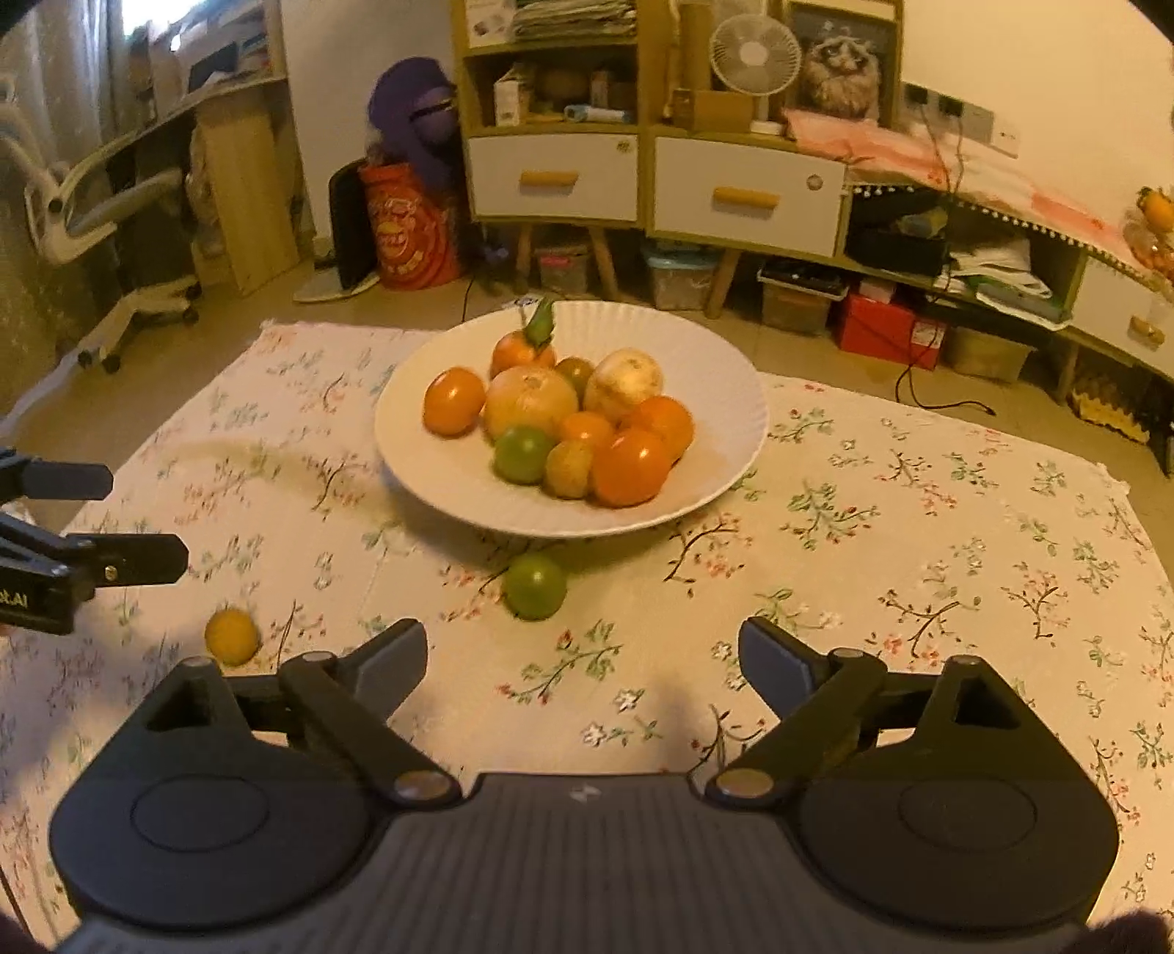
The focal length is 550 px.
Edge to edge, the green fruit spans 28 mm.
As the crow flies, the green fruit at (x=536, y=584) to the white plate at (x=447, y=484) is 65 mm.
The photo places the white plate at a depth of 250 mm.
